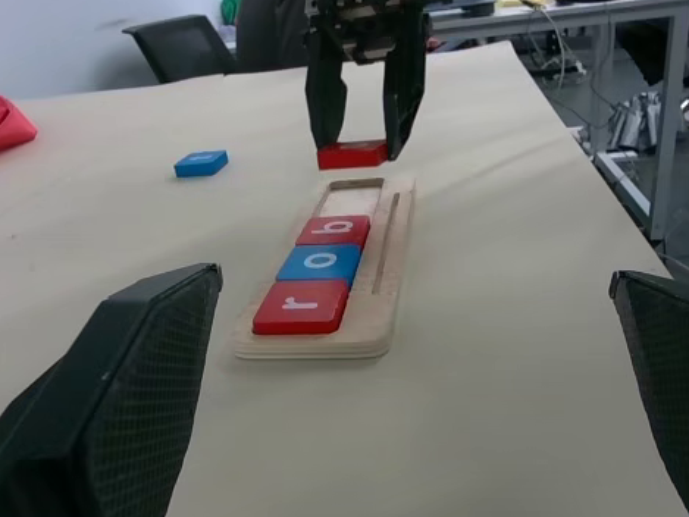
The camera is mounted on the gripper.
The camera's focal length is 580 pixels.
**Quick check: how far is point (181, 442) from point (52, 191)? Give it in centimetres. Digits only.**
47

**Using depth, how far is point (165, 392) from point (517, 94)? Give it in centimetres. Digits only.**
55

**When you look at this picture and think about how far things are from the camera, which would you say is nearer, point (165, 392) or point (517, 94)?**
point (165, 392)

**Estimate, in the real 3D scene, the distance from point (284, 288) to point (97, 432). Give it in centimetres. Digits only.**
20

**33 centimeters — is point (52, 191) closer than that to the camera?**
no

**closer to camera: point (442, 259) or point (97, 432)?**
point (97, 432)

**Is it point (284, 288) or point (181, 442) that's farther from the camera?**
point (284, 288)

